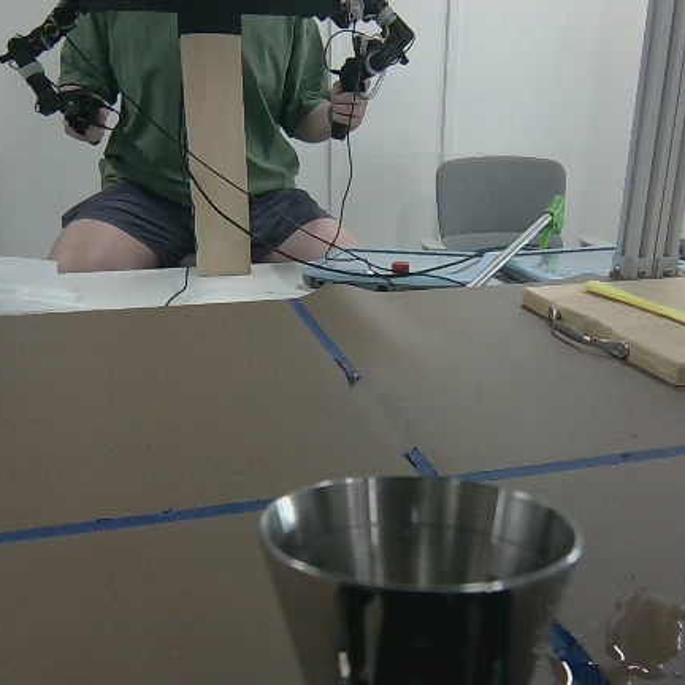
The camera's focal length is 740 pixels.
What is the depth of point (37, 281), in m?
1.114
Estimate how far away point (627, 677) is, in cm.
25.4
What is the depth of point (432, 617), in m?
0.151
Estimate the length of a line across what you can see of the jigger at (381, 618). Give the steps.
Actual size ≈ 6.1 cm
Endpoints: (286, 618), (554, 618)
Apparent size = 554 − 286 = 268 px
